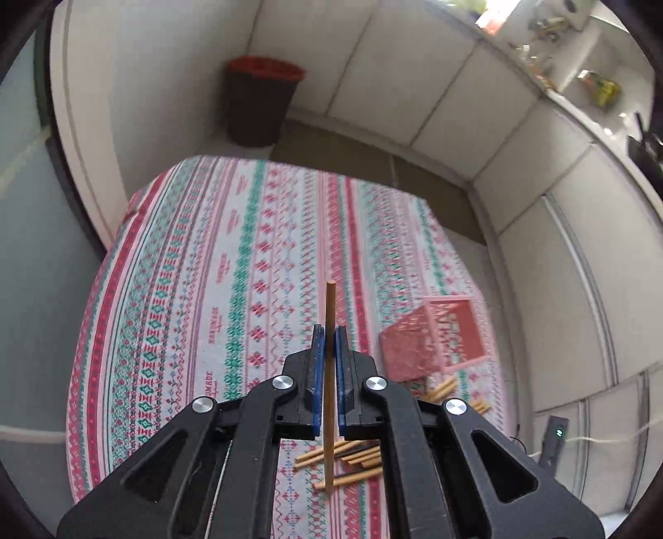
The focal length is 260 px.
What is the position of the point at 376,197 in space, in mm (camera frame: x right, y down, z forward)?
(80, -129, 434)

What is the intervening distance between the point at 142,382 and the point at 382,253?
35.8cm

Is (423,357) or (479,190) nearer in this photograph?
(423,357)

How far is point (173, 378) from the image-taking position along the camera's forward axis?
0.203m

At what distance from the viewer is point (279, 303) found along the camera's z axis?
0.288m

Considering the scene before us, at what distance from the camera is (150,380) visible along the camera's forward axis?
0.627 feet

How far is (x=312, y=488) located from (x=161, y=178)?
0.457 meters

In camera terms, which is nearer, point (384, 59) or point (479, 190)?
point (384, 59)

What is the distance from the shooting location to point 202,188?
1.088ft

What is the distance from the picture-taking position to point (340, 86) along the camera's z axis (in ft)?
2.708

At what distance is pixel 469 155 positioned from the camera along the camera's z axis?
101.5 cm

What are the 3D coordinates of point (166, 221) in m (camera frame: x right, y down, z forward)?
(-0.220, -0.067, 0.287)

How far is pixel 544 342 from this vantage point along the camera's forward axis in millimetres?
595

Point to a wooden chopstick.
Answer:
[330,307]

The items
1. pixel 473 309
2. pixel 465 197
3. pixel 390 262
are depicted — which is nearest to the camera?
pixel 473 309

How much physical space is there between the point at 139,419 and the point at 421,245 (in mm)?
472

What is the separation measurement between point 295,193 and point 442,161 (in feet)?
3.314

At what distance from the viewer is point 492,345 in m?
0.370
